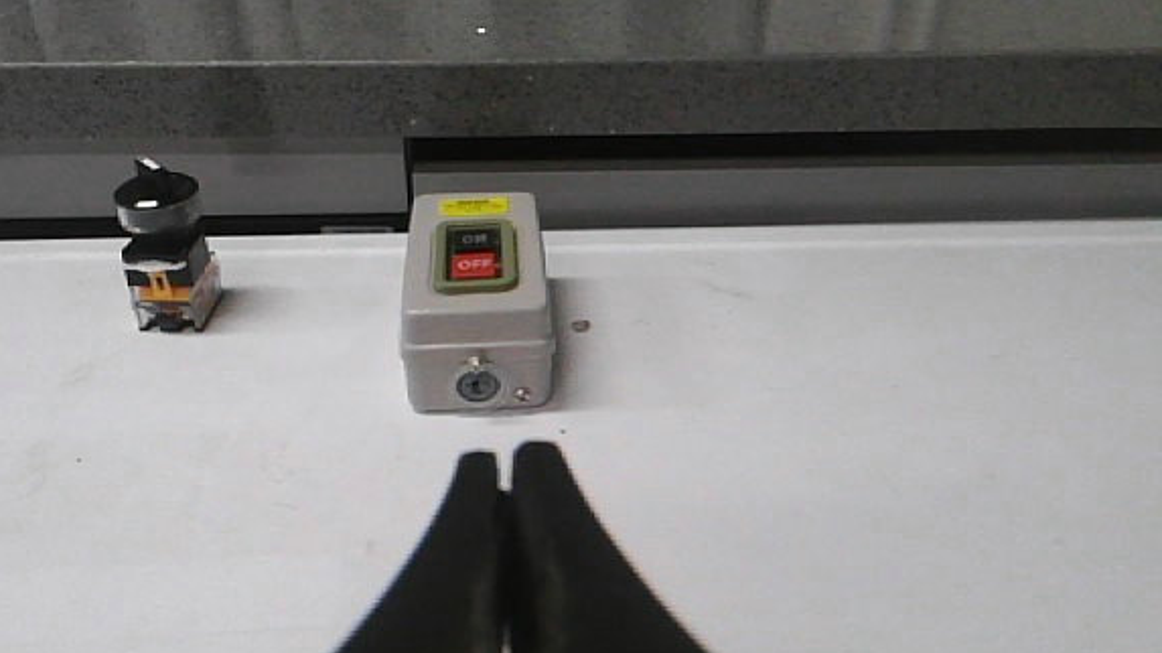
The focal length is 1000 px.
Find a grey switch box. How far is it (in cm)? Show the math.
Position in the image: (475, 299)
Opposite edges: (402, 302), (548, 302)
Apparent size = 548 - 402 = 146 px
Real size ≈ 5.5 cm
Distance = focal length · real size / apparent size = 1000 · 5.5 / 146 = 37.7 cm
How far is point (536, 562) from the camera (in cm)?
8.6
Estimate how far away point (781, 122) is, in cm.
48.7
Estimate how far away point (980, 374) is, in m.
0.412
